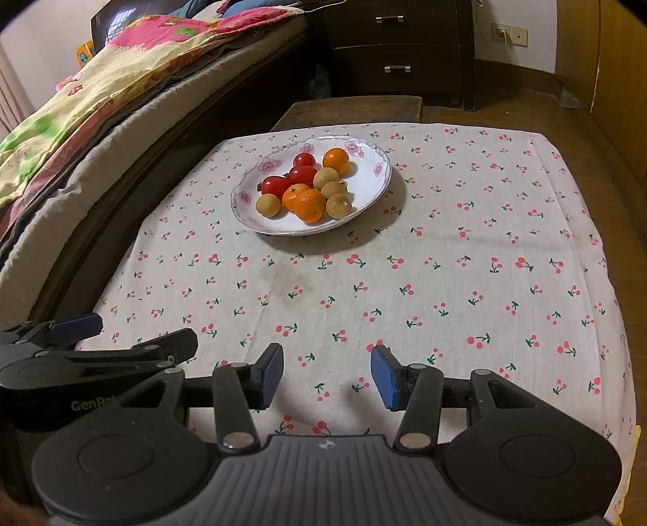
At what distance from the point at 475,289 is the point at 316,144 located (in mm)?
275

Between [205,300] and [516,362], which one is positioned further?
[205,300]

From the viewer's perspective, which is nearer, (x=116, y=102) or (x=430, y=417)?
(x=430, y=417)

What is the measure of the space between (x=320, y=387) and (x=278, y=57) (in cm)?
86.3

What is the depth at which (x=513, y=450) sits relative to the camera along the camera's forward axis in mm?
47

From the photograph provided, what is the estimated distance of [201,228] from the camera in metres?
0.360

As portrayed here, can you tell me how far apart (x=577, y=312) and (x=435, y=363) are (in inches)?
5.54

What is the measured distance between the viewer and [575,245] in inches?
8.74

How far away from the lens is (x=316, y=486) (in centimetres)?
4.5

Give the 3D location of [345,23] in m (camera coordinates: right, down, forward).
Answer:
(0.064, -0.873, 0.739)

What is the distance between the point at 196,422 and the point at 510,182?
0.412m

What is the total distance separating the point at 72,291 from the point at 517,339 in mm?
497

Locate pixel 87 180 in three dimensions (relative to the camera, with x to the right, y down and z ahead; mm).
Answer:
(-324, -137, 295)

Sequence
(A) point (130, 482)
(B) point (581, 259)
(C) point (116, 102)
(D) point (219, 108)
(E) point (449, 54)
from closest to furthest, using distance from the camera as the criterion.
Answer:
(A) point (130, 482) → (B) point (581, 259) → (C) point (116, 102) → (D) point (219, 108) → (E) point (449, 54)

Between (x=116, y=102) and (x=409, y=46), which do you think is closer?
(x=116, y=102)

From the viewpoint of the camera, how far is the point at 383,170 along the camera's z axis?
1.011 ft

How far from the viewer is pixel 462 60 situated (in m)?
0.736

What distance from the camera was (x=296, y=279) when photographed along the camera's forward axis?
0.285 m

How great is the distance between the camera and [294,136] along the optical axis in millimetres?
452

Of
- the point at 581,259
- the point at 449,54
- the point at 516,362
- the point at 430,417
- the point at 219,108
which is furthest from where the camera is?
the point at 449,54

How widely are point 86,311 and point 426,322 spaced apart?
418 mm

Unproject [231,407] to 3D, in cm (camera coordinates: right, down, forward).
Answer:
(-2.4, 3.2, 7.0)

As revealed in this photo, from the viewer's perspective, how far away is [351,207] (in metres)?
0.312
